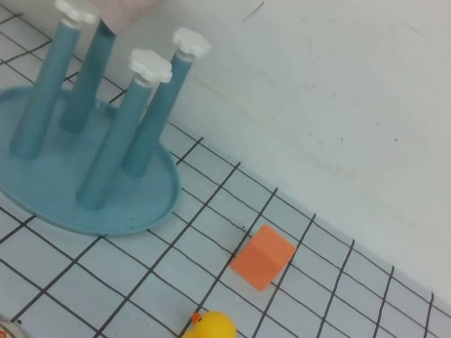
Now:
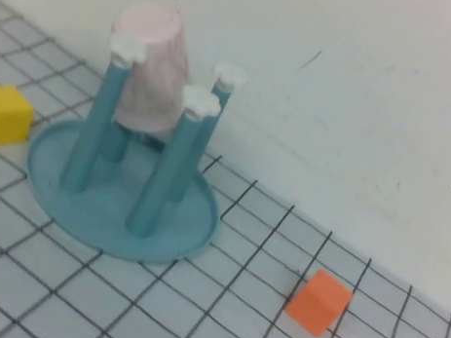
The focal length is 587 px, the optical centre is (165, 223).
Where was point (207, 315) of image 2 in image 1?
[151, 272]
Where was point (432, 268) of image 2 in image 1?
[374, 221]
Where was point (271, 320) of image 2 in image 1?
[216, 276]
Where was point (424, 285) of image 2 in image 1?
[365, 238]
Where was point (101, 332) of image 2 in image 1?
[40, 291]
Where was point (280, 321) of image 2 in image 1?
[224, 277]
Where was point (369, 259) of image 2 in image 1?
[313, 214]
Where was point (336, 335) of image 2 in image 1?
[280, 289]
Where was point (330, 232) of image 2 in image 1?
[276, 188]
